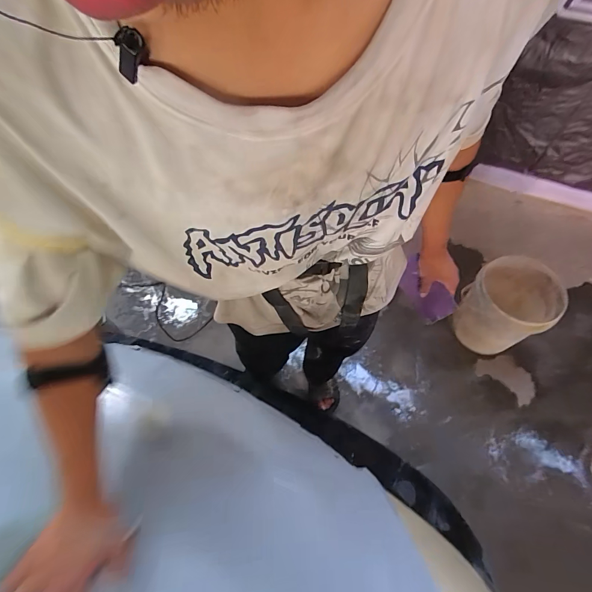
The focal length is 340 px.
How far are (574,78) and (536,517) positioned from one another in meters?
1.726

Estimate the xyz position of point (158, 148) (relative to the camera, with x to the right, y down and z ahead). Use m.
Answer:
(-0.090, -0.097, 0.224)

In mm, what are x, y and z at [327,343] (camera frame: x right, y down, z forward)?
(81, 121, 869)

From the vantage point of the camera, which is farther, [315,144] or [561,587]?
[561,587]

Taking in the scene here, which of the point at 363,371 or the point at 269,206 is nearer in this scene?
the point at 269,206

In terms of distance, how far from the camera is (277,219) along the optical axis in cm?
29.0

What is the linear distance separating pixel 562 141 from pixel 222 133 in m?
2.023

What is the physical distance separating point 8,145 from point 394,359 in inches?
57.23

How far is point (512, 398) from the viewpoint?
1.406 meters

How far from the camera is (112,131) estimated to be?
21.2 cm

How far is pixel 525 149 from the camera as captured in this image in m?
1.714

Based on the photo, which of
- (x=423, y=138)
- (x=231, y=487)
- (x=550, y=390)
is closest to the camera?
(x=423, y=138)

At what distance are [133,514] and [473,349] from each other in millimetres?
1437

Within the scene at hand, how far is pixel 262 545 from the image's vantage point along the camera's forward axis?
0.485 m

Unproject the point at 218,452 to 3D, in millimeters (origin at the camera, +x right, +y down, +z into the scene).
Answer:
(-125, 251, 545)

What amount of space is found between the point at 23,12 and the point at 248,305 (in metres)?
0.449

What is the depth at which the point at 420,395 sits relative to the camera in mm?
1415

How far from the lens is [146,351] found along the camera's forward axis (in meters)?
0.656

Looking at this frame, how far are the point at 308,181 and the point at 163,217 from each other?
0.405 ft

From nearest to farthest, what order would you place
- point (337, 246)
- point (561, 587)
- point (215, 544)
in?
point (337, 246)
point (215, 544)
point (561, 587)

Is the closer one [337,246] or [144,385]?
[337,246]

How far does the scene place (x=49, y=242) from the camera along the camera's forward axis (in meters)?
0.289

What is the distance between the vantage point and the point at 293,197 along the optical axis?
271 mm
